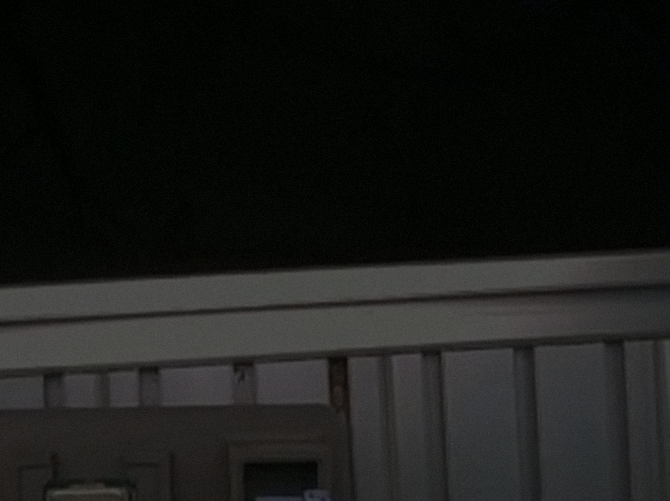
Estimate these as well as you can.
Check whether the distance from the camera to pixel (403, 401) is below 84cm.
Yes.
